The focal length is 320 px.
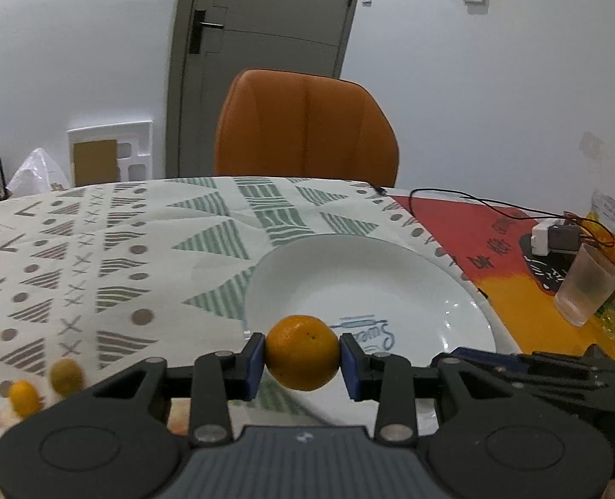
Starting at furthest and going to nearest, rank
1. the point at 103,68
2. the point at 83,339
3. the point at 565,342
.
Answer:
1. the point at 103,68
2. the point at 565,342
3. the point at 83,339

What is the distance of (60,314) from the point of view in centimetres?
19.3

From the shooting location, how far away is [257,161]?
2.092ft

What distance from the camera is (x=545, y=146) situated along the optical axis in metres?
0.630

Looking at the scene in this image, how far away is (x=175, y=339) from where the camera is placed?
0.212 meters

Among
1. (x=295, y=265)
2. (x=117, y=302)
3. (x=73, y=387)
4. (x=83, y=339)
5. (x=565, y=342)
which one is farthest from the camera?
(x=565, y=342)

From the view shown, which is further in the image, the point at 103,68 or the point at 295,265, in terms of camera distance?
the point at 103,68

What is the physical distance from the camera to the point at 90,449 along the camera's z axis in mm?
43

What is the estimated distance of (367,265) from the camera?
0.976ft

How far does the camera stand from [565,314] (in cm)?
34.0

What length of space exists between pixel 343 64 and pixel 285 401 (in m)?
1.713

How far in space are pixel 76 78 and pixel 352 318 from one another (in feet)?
5.340

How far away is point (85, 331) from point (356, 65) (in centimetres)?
161.2

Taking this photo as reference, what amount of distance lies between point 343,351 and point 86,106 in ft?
5.436

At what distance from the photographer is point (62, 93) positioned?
1.040m

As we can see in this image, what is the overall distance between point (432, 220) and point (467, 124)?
61.1 centimetres

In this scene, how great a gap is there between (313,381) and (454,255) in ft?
1.136

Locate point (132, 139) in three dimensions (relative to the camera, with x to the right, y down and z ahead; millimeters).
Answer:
(-854, -551, 1325)

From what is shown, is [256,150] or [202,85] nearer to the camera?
[256,150]

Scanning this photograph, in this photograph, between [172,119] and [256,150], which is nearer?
[256,150]

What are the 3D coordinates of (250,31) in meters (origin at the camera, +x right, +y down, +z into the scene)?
(-0.269, -1.054, 1.246)

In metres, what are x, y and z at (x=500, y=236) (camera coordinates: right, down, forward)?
(0.355, -0.028, 0.504)

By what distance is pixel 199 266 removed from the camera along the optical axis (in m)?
0.280
